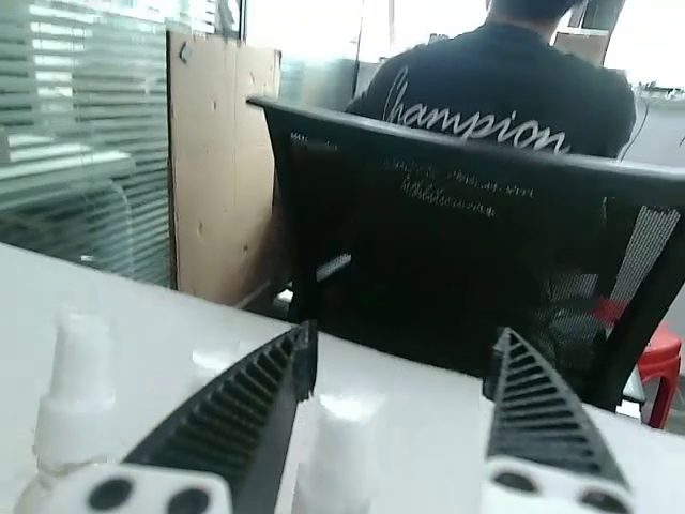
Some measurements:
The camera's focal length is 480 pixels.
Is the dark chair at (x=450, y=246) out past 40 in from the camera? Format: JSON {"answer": false}
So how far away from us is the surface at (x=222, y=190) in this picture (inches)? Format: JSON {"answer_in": 48.6}
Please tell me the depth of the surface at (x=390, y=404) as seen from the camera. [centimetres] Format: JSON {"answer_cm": 35.1}
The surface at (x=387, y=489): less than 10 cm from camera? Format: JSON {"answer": false}
